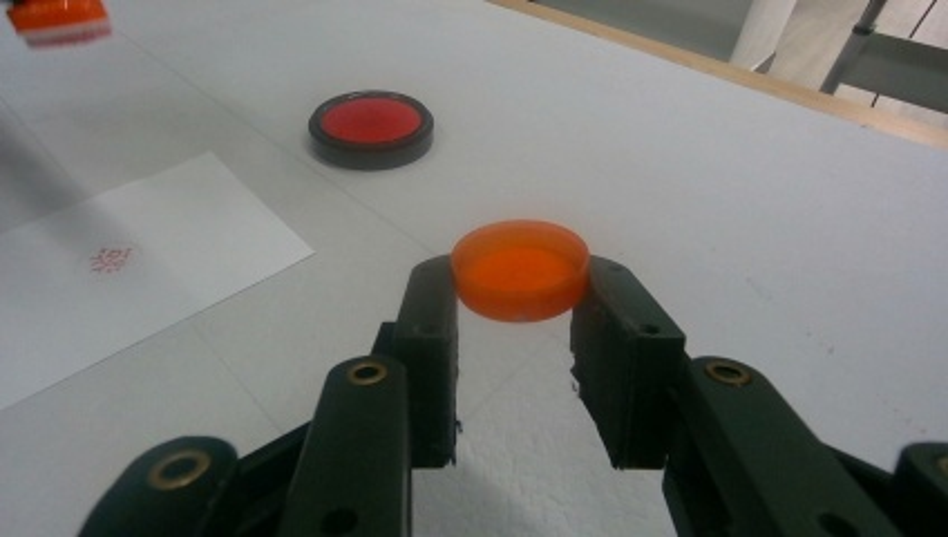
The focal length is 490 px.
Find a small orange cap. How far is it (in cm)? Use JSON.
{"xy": [517, 258], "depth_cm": 10.0}
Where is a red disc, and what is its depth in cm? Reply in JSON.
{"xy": [370, 119], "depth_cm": 27.2}
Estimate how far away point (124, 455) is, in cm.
14.3
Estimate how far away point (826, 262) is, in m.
0.222
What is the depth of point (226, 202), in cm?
23.1
